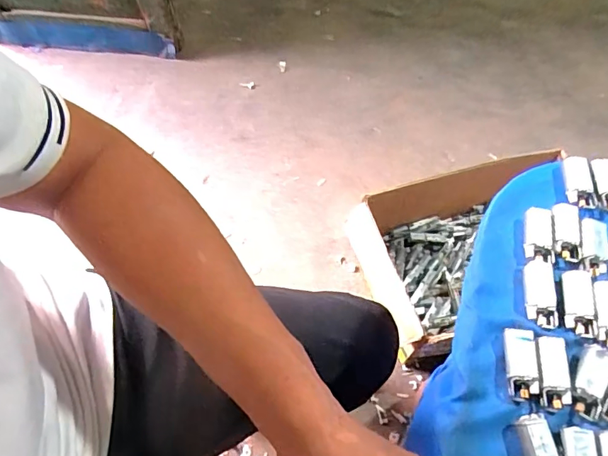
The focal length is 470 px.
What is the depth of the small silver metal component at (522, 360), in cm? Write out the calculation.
Opposite edges: (517, 328), (525, 400)
Real span: about 4.9 cm
Span in pixels = sqrt((525 - 517)^2 + (400 - 328)^2) = 72 px
Depth = focal length * real span / span in pixels = 470 * 4.9 / 72 = 32.0 cm
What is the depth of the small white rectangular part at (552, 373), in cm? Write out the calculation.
Opposite edges: (550, 336), (556, 410)
Real span: about 5.0 cm
Span in pixels = sqrt((556 - 550)^2 + (410 - 336)^2) = 74 px
Depth = focal length * real span / span in pixels = 470 * 5.0 / 74 = 31.8 cm
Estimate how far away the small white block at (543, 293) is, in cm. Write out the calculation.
Opposite edges: (538, 257), (542, 327)
Real span: about 5.1 cm
Span in pixels = sqrt((542 - 538)^2 + (327 - 257)^2) = 70 px
Depth = focal length * real span / span in pixels = 470 * 5.1 / 70 = 34.2 cm
